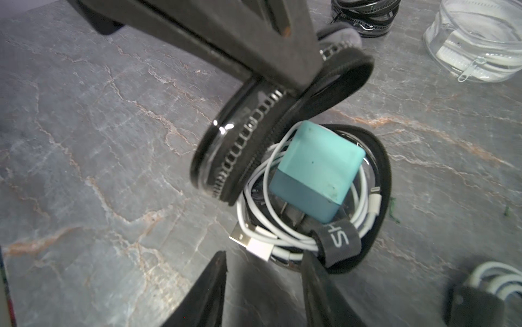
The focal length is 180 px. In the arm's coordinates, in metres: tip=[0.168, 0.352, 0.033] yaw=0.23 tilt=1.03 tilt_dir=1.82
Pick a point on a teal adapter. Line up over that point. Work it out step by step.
Teal adapter: at (310, 193)
Where the gripper would land: (264, 266)
Error right in the image: about 0.024 m
Error up in the image: about 0.027 m
Image right, in the arm's axes = (cos(yaw), sin(yaw)) = (cos(0.23), sin(0.23)) = (0.974, 0.228)
Image up, in the arm's axes = (-sin(yaw), cos(yaw)) = (-0.228, 0.974)
Move = error right * image right + error up * image up = 0.024 * (0.974, 0.228) + 0.027 * (-0.228, 0.974) = (0.017, 0.032) m
Goal = tip + move = (0.168, 0.352) + (0.017, 0.032) = (0.185, 0.384) m
Distance to move = sqrt(0.017^2 + 0.032^2) = 0.036 m
Lined up to begin with (within 0.02 m)? 0.036 >= 0.02, so no
